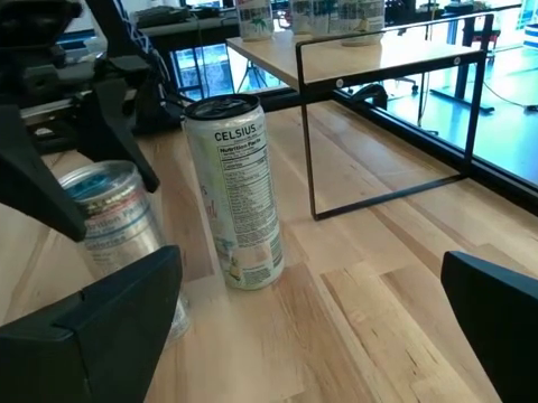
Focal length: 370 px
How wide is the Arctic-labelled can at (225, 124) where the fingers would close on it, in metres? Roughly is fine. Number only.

0.05

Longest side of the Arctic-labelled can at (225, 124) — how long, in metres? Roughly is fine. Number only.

0.16

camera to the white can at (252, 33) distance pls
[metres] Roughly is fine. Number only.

0.59

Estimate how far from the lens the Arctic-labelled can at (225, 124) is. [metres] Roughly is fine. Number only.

0.24

